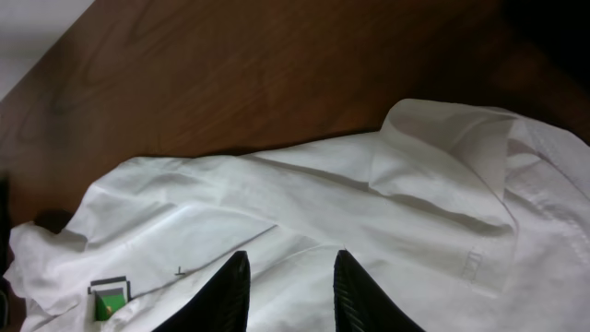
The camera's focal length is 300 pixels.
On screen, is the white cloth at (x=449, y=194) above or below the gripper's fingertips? The white cloth at (x=449, y=194) appears above the gripper's fingertips in the image.
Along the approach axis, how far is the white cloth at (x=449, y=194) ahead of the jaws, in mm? Close to 81 millimetres.
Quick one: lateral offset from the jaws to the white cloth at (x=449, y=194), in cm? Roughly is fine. Best guess: 9 centimetres right.
